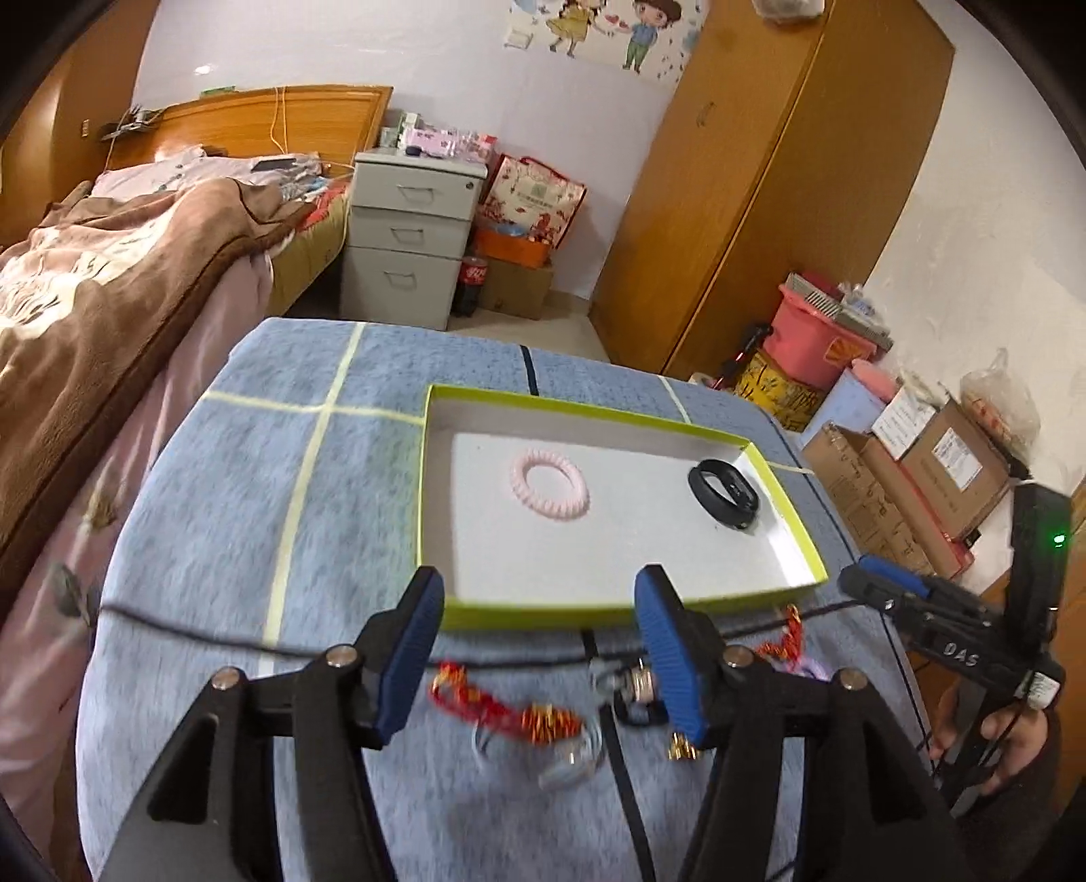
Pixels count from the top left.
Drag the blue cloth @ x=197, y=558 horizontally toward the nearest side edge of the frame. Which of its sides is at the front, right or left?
left
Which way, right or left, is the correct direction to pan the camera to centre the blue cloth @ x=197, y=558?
left
